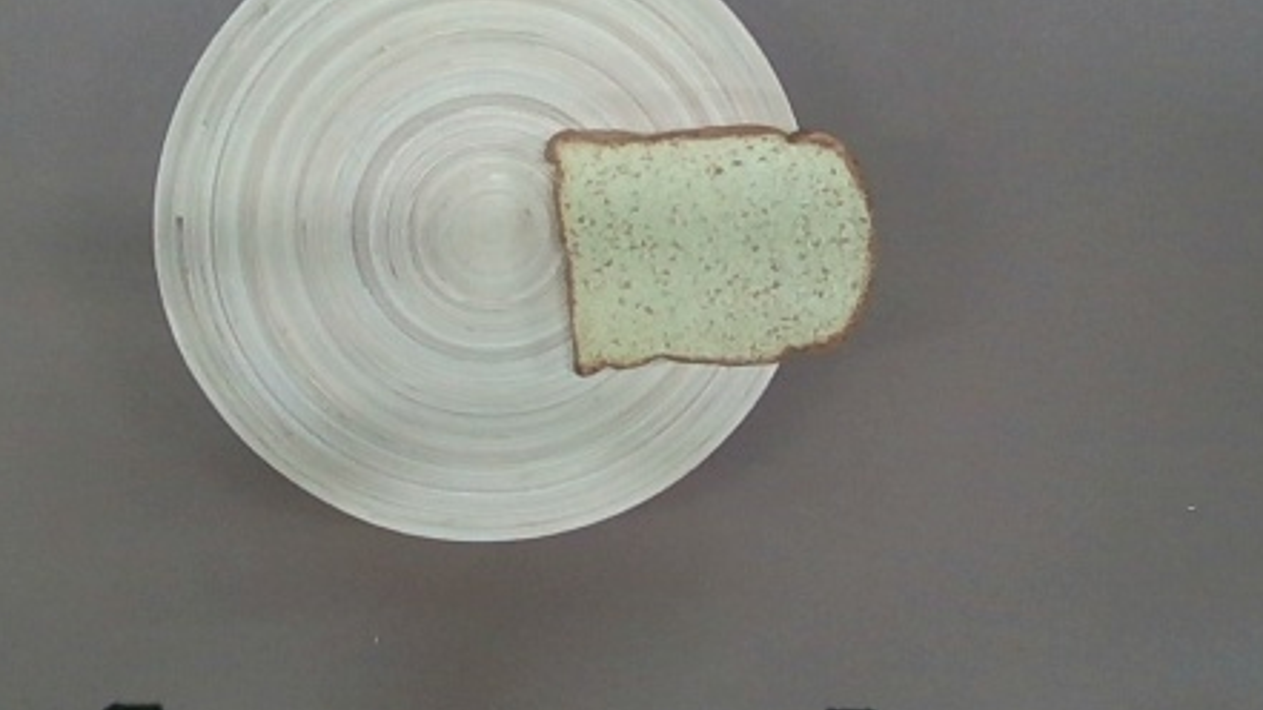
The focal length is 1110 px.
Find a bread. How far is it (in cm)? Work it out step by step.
Pixel: (717, 247)
Edges: (568, 253), (871, 234)
Span in pixels = sqrt((871 - 568)^2 + (253 - 234)^2) = 304 px
Physical span: about 13.7 cm
Distance from the camera = focal length * physical span / span in pixels = 1110 * 13.7 / 304 = 50.0 cm
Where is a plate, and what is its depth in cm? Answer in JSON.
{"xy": [353, 196], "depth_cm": 52.1}
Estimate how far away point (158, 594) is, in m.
0.587
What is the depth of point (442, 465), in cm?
55.1
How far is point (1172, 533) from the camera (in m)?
0.623
